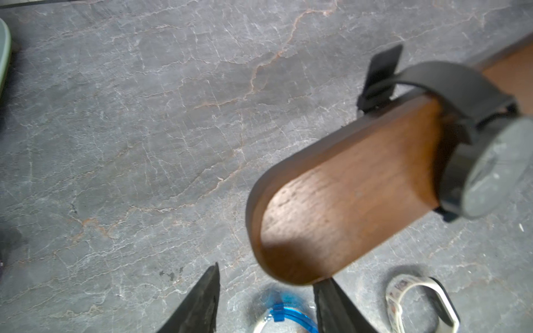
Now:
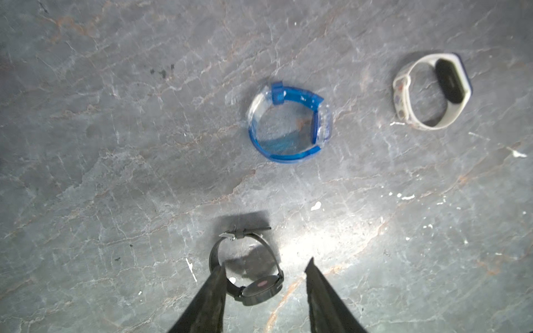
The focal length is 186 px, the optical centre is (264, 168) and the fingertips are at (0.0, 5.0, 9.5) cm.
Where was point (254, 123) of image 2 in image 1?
out of view
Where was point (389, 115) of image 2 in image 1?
[385, 327]
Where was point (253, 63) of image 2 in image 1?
[257, 270]
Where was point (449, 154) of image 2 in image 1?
out of view
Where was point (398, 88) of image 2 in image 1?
[391, 309]
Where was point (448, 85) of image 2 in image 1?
[437, 306]
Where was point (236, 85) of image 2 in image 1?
[239, 290]
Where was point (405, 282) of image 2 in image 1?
out of view
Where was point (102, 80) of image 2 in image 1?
[111, 280]
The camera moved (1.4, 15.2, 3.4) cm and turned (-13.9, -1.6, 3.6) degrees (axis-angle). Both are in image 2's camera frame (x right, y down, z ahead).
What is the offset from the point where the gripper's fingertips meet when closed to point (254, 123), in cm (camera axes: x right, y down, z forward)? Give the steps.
Match in image 1: out of view, so can't triangulate
Estimated depth ≈ 18.0 cm
Right of the camera ≈ -1.0 cm
Down from the camera ≈ -4.1 cm
From the fingertips = (right, down, depth) − fingertips = (-1.0, -4.1, 18.0) − (0.0, 5.0, 9.5) = (-1.0, -9.1, 8.5) cm
Would closing now pinch that exact spot? no
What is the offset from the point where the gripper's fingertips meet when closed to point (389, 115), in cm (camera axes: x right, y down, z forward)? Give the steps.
Match in image 1: (385, 327)
Lens distortion: small, but non-square pixels can throw off triangulation
Estimated depth ≈ 19.4 cm
Right of the camera ≈ 13.0 cm
Down from the camera ≈ -5.1 cm
From the fingertips = (right, down, depth) − fingertips = (13.0, -5.1, 19.4) − (0.0, 5.0, 9.5) = (13.0, -10.1, 9.9) cm
Would closing now pinch that exact spot? no
